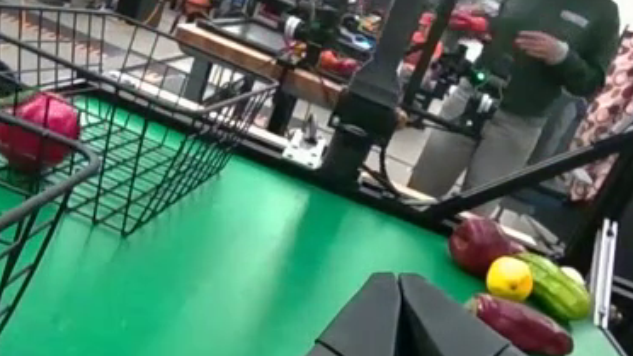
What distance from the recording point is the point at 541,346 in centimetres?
51.4

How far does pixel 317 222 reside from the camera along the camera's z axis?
24.98 inches

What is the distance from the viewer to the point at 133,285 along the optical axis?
399mm

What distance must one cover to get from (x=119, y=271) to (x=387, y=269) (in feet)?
0.916

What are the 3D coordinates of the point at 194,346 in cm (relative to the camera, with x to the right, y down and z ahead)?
(-7.9, 11.0, 35.9)

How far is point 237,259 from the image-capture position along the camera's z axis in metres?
0.486

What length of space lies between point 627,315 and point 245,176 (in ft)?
1.885

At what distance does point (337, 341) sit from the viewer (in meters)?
0.075

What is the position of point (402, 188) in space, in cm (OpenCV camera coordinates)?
(13.1, 1.6, 83.2)

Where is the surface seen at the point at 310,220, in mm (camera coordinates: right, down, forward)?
(-6, 49, 631)

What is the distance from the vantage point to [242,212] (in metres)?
0.586

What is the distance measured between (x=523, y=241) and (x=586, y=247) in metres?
0.095

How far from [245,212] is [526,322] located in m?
0.306

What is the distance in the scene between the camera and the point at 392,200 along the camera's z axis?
754 millimetres

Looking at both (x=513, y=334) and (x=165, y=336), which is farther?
(x=513, y=334)

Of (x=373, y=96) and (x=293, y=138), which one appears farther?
(x=293, y=138)

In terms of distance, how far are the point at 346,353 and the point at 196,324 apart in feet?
1.086

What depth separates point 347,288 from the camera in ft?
1.663

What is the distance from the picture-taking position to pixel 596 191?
0.781 m

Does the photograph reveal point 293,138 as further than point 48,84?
Yes

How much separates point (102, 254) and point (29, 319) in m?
0.094

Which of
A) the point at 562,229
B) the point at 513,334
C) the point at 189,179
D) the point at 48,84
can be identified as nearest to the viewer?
the point at 513,334

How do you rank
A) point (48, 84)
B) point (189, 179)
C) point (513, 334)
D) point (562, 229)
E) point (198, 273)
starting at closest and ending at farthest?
point (198, 273)
point (513, 334)
point (189, 179)
point (48, 84)
point (562, 229)
